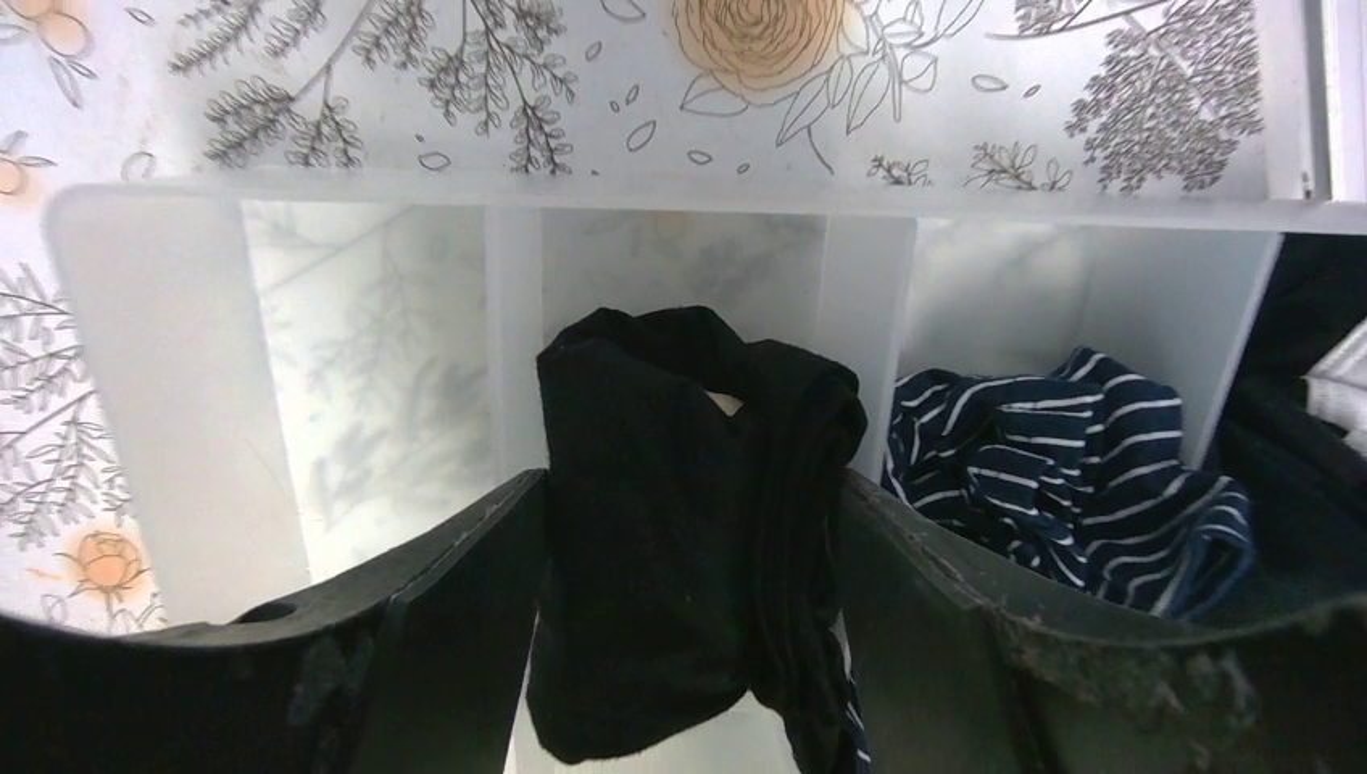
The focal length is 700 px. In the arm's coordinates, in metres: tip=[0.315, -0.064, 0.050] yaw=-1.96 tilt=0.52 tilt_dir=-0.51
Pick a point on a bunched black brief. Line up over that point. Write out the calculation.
Bunched black brief: at (645, 403)
Spot straight below the gripper: (686, 480)
Offset right in the image: about -0.008 m
Offset up in the image: about 0.020 m
Image right, in the arm's axes = (cos(yaw), sin(yaw)) = (cos(-1.96), sin(-1.96)) = (-0.379, -0.925)
Image up, in the arm's axes = (-sin(yaw), cos(yaw)) = (0.925, -0.379)
Move = offset right * image right + offset up * image up = -0.008 * (-0.379, -0.925) + 0.020 * (0.925, -0.379) = (0.022, 0.000) m
Target = tip + move = (0.315, -0.064) + (0.022, 0.000) = (0.337, -0.064) m
Length of the move = sqrt(0.022^2 + 0.000^2) = 0.022 m
Lined up before the move (within 0.02 m)? 0.022 >= 0.02, so no
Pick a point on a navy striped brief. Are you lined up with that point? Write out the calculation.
Navy striped brief: at (1072, 468)
Spot straight below the gripper: (686, 480)
Offset right in the image: about 0.079 m
Offset up in the image: about 0.004 m
Image right, in the arm's axes = (cos(yaw), sin(yaw)) = (cos(-1.96), sin(-1.96)) = (-0.379, -0.925)
Image up, in the arm's axes = (-sin(yaw), cos(yaw)) = (0.925, -0.379)
Move = offset right * image right + offset up * image up = 0.079 * (-0.379, -0.925) + 0.004 * (0.925, -0.379) = (-0.026, -0.075) m
Target = tip + move = (0.315, -0.064) + (-0.026, -0.075) = (0.289, -0.139) m
Length of the move = sqrt((-0.026)^2 + (-0.075)^2) = 0.079 m
Lined up (within 0.02 m)? 0.079 >= 0.02, so no
